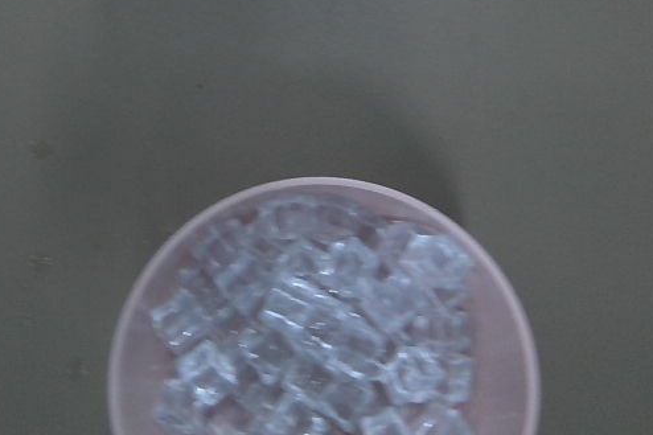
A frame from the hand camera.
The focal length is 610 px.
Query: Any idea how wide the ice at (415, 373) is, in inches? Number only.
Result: 1.2
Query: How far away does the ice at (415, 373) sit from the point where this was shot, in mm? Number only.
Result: 325
